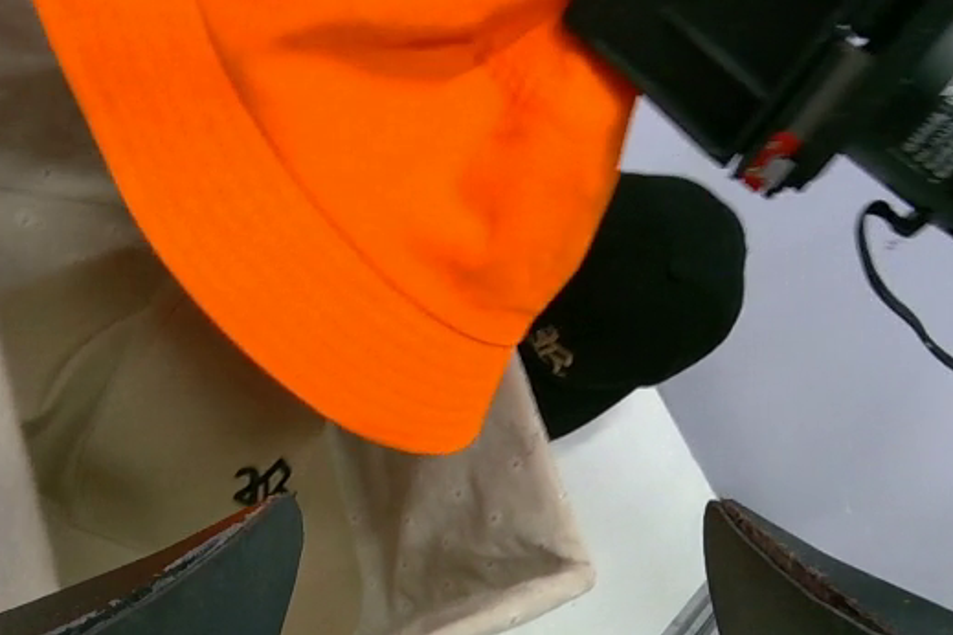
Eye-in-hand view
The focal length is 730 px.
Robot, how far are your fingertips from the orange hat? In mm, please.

145 mm

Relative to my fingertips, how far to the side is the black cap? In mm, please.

Right: 89 mm

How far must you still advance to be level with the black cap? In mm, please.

316 mm

